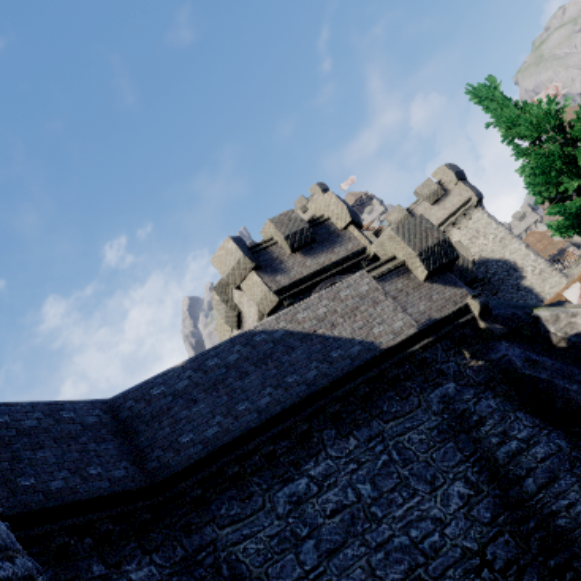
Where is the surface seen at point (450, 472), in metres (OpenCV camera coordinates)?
(3.89, 4.53, 12.33)

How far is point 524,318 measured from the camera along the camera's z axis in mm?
16761

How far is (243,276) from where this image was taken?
20601 millimetres

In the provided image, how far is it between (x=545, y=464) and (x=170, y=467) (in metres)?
8.65

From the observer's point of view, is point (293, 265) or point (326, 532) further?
point (293, 265)

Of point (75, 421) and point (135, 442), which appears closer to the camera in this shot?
point (75, 421)

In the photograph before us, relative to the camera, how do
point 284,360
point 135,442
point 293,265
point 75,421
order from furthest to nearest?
point 293,265 → point 284,360 → point 135,442 → point 75,421

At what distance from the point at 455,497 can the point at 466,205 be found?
31.7m

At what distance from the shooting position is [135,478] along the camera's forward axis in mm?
10622

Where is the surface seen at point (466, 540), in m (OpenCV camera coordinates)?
(3.99, 5.77, 11.33)

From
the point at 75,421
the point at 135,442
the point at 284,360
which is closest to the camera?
the point at 75,421

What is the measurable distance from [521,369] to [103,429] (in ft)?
35.5

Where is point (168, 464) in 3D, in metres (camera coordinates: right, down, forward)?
(-2.85, 4.08, 11.22)

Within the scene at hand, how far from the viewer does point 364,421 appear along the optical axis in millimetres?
12957

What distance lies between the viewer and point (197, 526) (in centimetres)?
1087

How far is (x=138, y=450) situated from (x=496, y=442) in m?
8.67

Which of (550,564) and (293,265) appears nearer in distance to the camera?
(550,564)

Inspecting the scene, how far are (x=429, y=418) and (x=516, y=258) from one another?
28045 millimetres

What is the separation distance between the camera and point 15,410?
32.3 feet

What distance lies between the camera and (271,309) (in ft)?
65.7

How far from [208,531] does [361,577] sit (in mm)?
3521

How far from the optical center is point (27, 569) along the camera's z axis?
16.7 ft

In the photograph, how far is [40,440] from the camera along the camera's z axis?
9.69 meters
